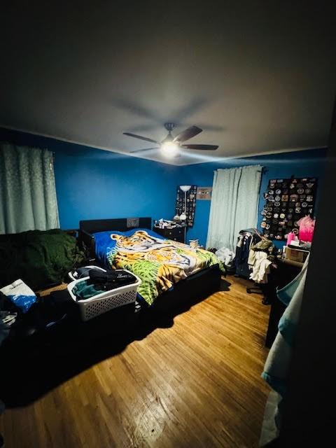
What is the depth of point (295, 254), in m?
1.837
